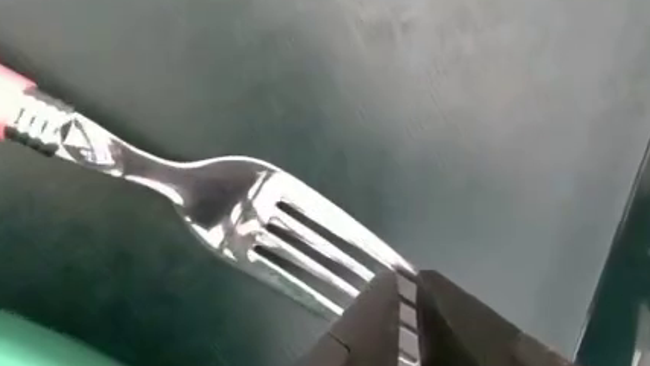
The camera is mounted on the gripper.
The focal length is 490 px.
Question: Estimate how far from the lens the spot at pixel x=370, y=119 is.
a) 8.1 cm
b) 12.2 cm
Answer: b

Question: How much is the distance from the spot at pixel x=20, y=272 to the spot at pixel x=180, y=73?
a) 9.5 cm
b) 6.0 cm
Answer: b

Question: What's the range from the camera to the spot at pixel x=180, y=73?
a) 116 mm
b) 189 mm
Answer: a

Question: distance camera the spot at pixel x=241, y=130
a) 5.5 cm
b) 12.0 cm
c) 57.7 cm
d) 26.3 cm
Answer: b

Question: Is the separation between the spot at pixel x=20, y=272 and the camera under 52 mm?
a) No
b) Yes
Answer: a

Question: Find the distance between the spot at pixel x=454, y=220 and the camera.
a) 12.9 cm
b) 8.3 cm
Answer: a

